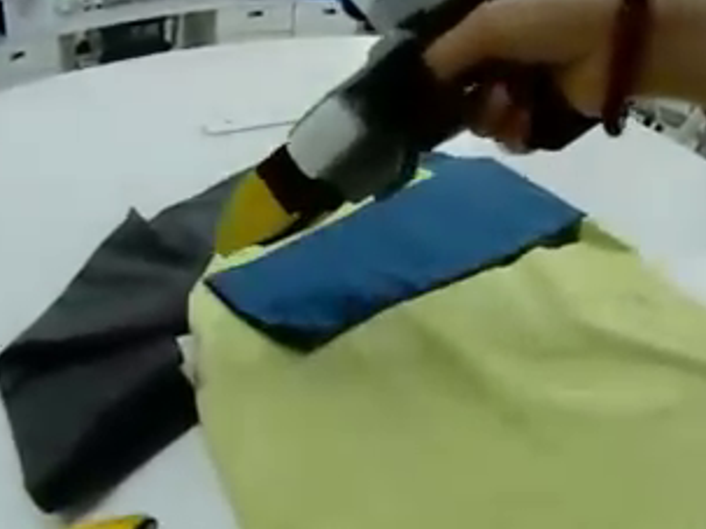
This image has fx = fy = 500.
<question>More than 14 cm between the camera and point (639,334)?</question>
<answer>Yes.</answer>
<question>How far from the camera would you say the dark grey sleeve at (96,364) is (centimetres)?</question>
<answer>Approximately 24.2 cm.</answer>
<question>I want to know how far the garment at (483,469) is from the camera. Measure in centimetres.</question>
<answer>Approximately 20.6 cm.</answer>
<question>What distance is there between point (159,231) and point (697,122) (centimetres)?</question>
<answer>Approximately 261.9 cm.</answer>
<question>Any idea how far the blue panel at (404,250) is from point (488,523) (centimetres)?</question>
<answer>Approximately 20.7 cm.</answer>
